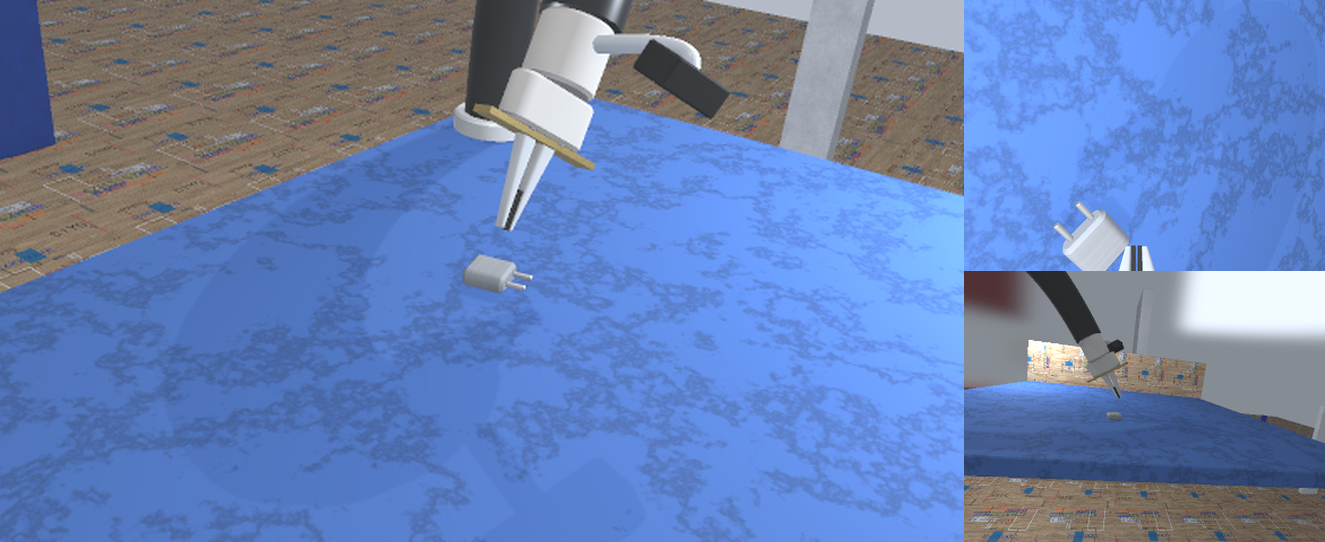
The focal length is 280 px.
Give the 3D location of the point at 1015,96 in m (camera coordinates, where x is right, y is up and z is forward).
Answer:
(-0.078, 0.024, 0.163)

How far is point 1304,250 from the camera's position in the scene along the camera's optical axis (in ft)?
1.16

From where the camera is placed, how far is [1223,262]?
279 mm

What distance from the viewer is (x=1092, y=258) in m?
0.19

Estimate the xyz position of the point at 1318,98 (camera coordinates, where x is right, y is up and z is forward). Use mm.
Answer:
(202, 43, 334)

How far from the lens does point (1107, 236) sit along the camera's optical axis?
0.622ft

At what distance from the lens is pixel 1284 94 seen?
0.985 feet

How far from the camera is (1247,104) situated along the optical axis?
0.27 m

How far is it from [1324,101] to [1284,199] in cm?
12.7

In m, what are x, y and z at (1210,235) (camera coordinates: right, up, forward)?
(0.062, -0.094, 0.265)

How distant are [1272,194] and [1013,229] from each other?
261 mm

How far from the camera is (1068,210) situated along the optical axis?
0.19 meters

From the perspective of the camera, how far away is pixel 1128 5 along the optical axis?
19.6 cm

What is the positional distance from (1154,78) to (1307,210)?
0.884 feet

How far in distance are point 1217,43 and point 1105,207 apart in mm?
165

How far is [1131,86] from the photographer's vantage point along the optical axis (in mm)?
204

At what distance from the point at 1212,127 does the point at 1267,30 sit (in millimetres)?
113
